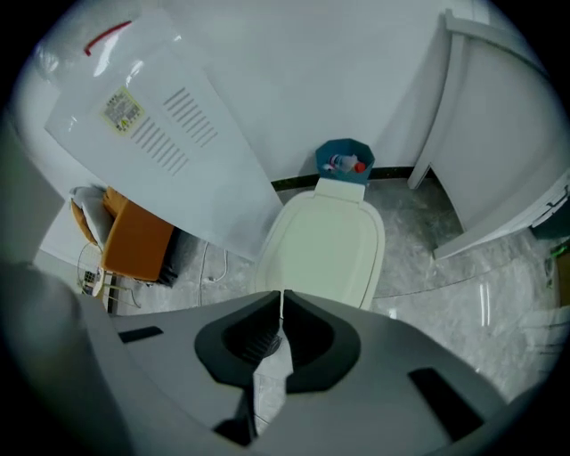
i need the depth for the spot at (313, 219)
Use cm.
25.1
How long would a straight line from the spot at (295, 111) to the spot at (173, 256) be, in cm?
135.5
What depth does the camera see the spot at (303, 286) at, in cm?
20.8
